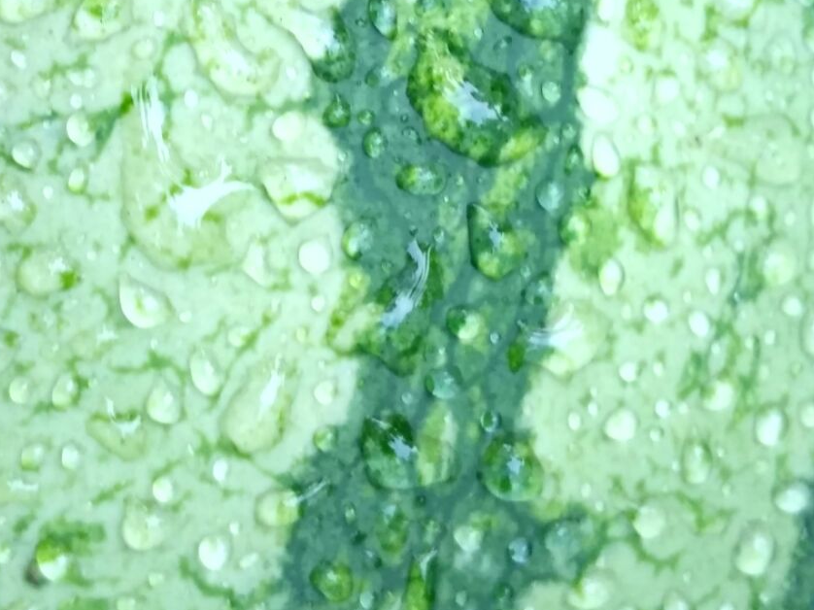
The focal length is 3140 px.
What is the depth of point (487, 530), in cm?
31.0
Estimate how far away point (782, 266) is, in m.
0.322
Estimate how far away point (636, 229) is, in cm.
31.4
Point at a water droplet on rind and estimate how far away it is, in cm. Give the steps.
Location: (468, 104)
Edges: (417, 54), (520, 157)
Size in the image = √((520 − 417)² + (157 − 54)²) = 146 px
Actual size ≈ 1.4 cm
Distance from the camera = focal length × actual size / size in the image = 3140 × 1.4 / 146 = 30.1 cm
